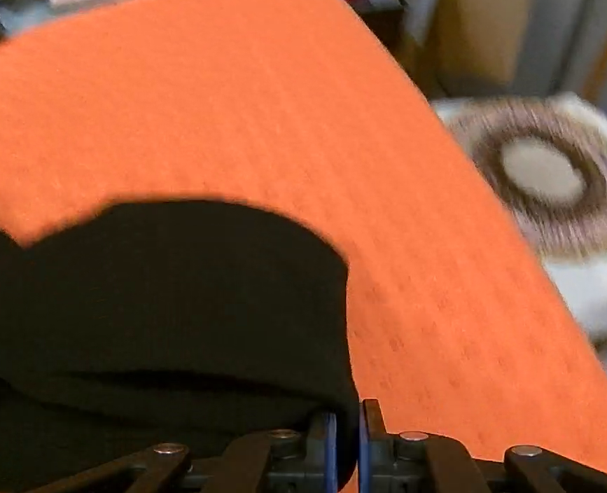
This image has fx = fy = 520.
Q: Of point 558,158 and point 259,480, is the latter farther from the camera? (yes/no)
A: No
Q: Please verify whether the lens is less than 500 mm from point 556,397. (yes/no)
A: Yes
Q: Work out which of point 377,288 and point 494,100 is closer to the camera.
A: Point 377,288
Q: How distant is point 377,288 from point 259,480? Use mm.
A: 190 mm
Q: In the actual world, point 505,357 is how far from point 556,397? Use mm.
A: 33 mm
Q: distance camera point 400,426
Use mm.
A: 215 mm
